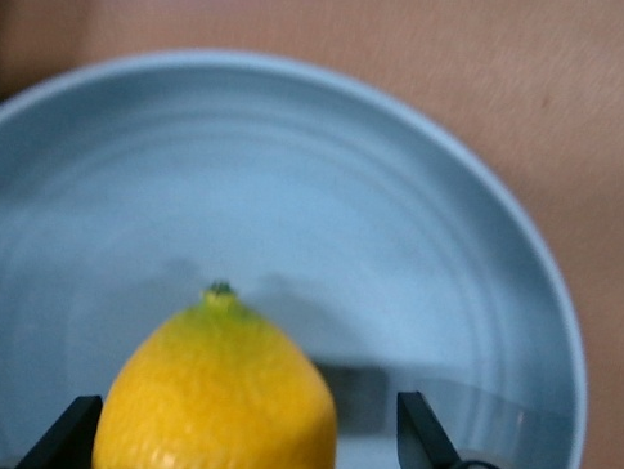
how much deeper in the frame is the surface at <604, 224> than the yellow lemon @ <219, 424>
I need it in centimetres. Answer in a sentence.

Taking the yellow lemon @ <219, 424> as the reference, the surface at <604, 224> is farther away by 4.5cm.

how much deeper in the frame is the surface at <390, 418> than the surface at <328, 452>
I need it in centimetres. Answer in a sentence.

Taking the surface at <328, 452> as the reference, the surface at <390, 418> is farther away by 3.6cm.

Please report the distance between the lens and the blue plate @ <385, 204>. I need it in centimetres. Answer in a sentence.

The picture puts the blue plate @ <385, 204> at a depth of 13.6cm.

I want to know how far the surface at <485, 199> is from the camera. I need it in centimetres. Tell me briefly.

The camera is separated from the surface at <485, 199> by 13.7cm.

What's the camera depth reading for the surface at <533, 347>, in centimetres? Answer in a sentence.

From where the picture was taken, the surface at <533, 347> is about 14.2cm away.

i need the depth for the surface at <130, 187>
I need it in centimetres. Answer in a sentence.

As far as I can tell, the surface at <130, 187> is 13.7cm from the camera.

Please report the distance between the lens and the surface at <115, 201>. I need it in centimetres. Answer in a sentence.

The camera sees the surface at <115, 201> at a depth of 13.8cm.

